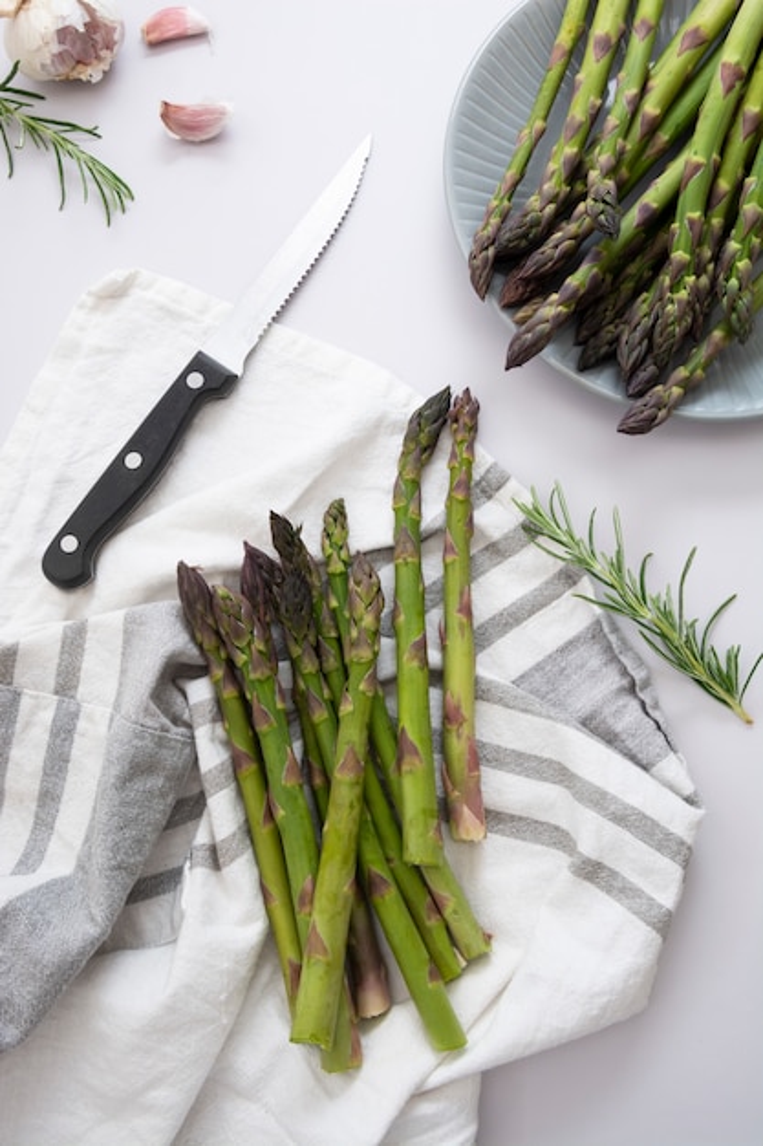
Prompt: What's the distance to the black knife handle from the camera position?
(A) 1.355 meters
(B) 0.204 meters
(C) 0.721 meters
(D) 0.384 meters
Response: (C)

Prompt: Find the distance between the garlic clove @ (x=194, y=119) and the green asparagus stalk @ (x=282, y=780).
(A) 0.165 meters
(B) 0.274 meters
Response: (B)

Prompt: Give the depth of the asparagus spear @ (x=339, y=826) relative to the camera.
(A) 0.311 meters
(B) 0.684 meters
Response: (B)

